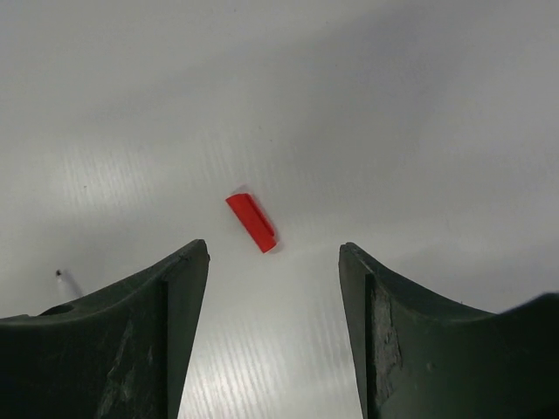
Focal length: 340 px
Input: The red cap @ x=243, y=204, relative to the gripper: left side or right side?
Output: left
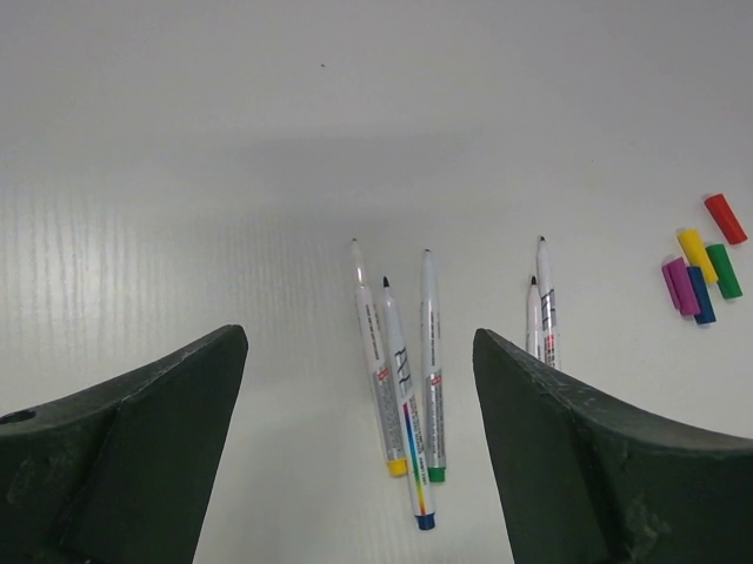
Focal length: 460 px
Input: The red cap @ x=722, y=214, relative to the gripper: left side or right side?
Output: right
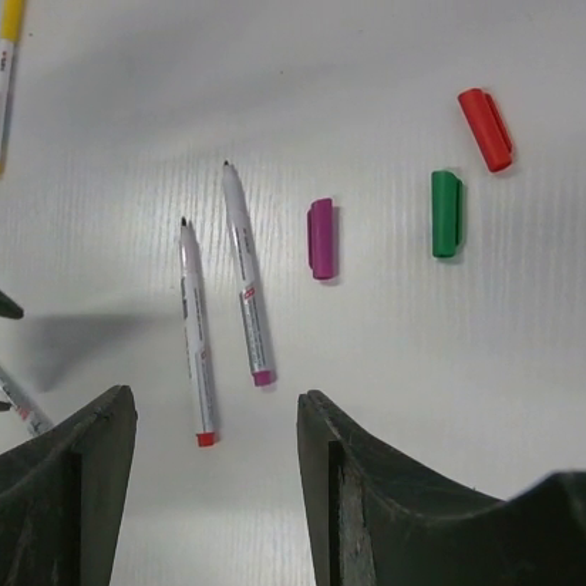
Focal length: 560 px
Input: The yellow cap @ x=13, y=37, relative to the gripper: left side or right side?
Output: left
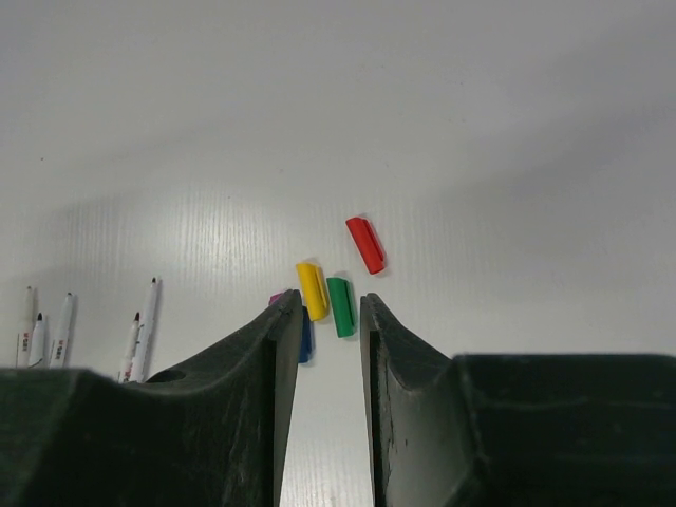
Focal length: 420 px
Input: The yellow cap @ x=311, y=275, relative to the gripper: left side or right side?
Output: left
